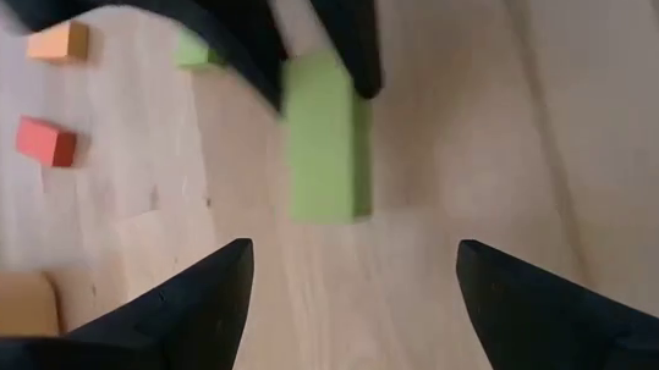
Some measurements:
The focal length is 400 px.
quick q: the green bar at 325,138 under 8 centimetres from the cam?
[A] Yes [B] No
[B] No
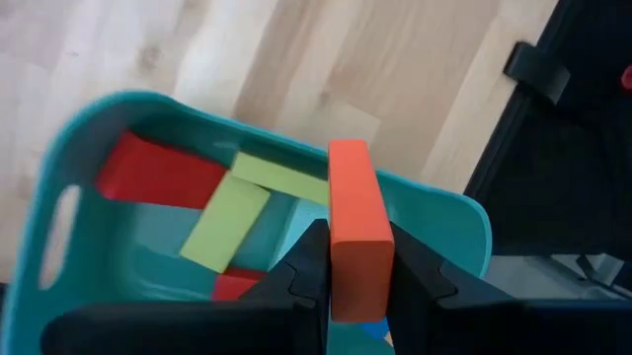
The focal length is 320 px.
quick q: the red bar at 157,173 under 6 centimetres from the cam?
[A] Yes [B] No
[B] No
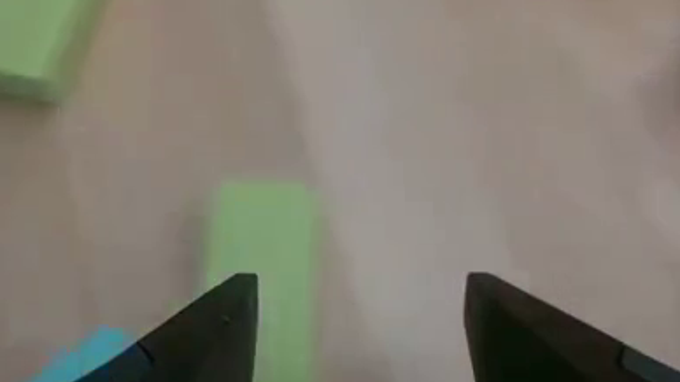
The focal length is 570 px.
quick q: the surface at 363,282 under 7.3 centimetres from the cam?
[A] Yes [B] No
[B] No
